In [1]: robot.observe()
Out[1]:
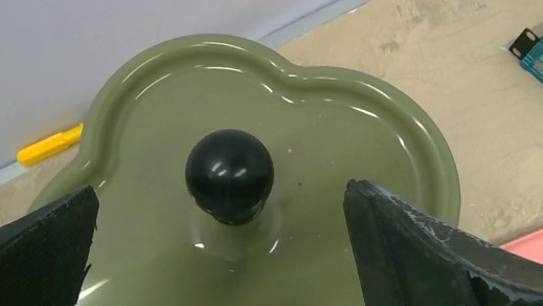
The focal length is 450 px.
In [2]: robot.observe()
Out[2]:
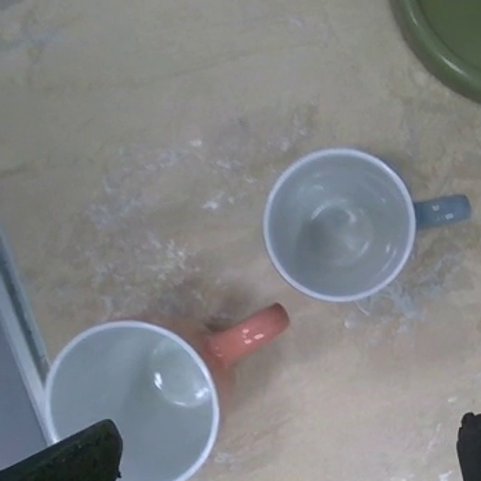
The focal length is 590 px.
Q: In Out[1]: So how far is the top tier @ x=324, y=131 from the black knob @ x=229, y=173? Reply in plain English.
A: About 93 mm.
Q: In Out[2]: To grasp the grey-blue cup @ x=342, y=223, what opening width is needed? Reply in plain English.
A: 69 mm wide.
